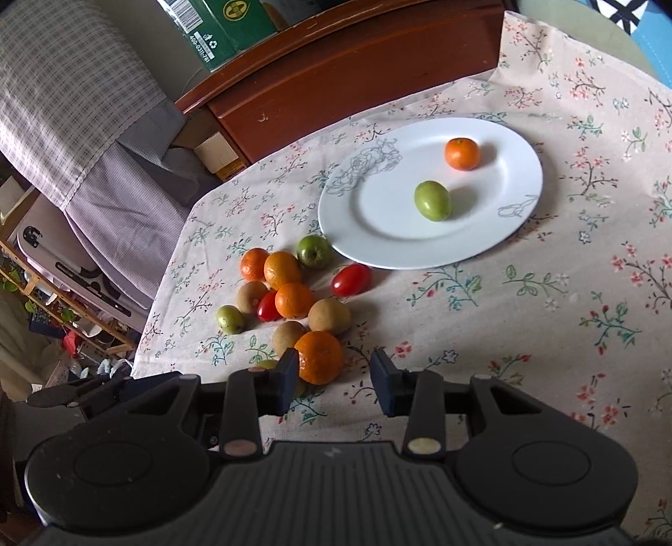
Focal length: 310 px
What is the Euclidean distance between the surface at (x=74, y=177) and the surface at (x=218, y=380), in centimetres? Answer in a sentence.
The Euclidean distance from the surface at (x=74, y=177) to the surface at (x=218, y=380) measures 56.9 centimetres.
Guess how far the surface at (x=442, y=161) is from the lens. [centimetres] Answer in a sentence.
Looking through the camera, the surface at (x=442, y=161) is about 27.1 centimetres away.
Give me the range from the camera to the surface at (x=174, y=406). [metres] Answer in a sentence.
Looking through the camera, the surface at (x=174, y=406) is about 0.070 metres away.
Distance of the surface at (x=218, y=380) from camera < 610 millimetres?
Yes
